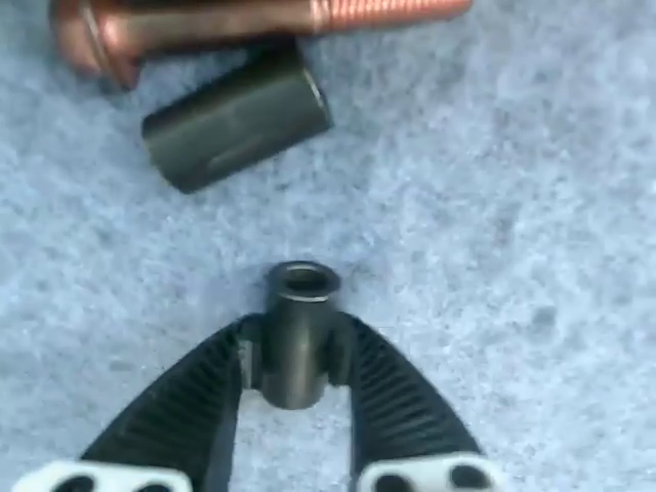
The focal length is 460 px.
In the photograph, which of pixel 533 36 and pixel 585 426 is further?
pixel 585 426

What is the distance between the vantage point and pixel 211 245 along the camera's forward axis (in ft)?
0.367

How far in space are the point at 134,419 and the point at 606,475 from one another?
14.1 centimetres

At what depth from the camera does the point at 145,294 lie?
11.9 cm

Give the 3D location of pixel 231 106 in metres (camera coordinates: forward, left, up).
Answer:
(0.084, 0.019, 0.025)

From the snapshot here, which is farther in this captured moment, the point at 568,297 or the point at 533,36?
the point at 568,297

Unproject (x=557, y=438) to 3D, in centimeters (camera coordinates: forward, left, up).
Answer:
(13.8, -6.6, -5.7)

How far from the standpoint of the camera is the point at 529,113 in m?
0.096

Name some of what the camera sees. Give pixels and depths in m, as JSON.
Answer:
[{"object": "dark sleeve", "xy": [301, 308], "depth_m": 0.103}]

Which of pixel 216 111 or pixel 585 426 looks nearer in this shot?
pixel 216 111

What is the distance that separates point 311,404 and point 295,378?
0.41 inches

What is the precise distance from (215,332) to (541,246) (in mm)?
85

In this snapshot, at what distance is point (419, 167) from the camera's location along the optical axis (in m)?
0.102

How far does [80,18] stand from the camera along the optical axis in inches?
3.06

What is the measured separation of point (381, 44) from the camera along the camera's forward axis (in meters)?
0.091

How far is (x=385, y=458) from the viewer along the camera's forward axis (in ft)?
0.262

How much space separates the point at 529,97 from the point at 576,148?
1.5cm

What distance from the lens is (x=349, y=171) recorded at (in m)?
0.103
